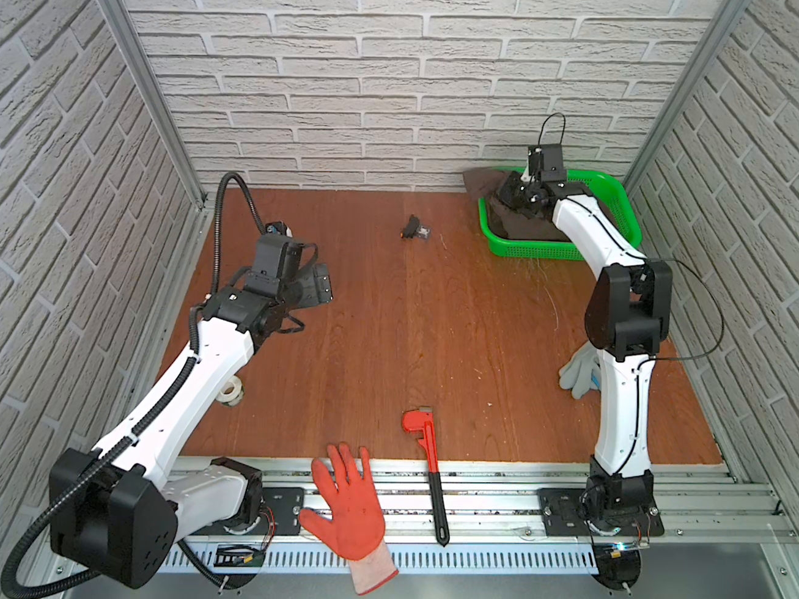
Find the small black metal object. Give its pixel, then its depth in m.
(413, 229), 1.147 m
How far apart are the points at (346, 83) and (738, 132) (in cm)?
81.2
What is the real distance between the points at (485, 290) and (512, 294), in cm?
6.5
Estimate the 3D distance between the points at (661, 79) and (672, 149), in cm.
17.3
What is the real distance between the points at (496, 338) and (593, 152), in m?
0.584
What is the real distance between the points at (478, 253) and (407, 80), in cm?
45.4
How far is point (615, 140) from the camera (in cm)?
115.3
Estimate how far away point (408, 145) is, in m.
1.162
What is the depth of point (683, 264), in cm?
59.6
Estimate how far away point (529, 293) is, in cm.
105.7
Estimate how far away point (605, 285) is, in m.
0.610
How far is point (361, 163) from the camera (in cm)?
119.9
